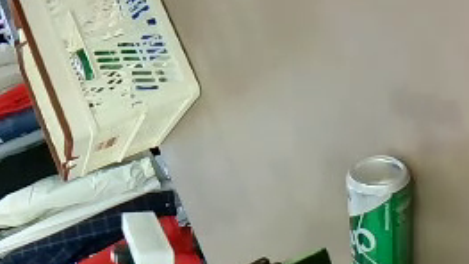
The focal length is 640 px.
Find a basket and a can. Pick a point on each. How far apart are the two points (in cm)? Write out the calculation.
Basket: at (104, 66), depth: about 88.0 cm
Can: at (378, 184), depth: about 48.8 cm
Gap across the image: about 31.4 cm
Depth gap = 88.0 - 48.8 = 39.2 cm
Distance = sqrt(gap across the image^2 + depth gap^2) = sqrt(31.4^2 + 39.2^2) = 50.2 cm
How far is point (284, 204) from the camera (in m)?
0.78
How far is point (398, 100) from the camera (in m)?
0.47
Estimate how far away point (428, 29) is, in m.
0.41
